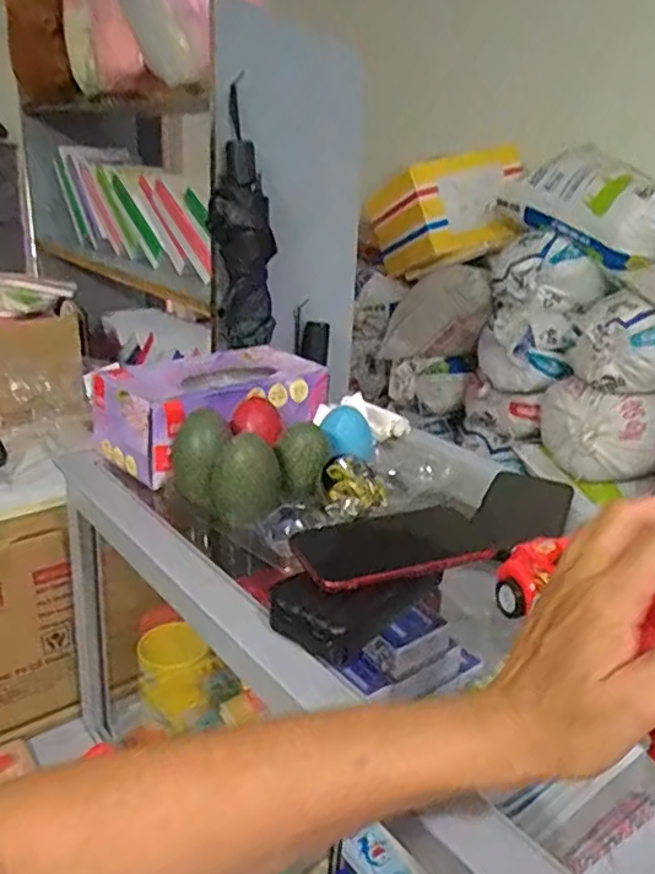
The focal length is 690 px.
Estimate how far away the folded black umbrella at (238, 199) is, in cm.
84.0
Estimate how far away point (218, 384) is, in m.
0.724
